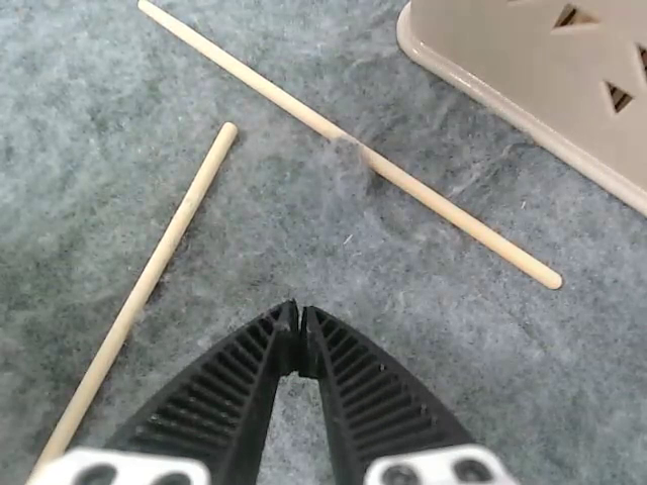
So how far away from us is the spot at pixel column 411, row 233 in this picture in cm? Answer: 16.1
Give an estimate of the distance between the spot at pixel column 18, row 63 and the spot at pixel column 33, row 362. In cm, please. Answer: 12.3
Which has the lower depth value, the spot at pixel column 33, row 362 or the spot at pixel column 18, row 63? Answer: spot at pixel column 33, row 362
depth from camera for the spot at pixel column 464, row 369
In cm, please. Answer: 14.8
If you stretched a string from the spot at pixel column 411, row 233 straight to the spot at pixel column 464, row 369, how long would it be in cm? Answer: 4.8
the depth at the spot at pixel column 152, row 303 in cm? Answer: 15.7
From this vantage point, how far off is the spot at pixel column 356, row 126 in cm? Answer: 17.4
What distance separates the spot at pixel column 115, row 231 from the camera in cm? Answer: 16.5
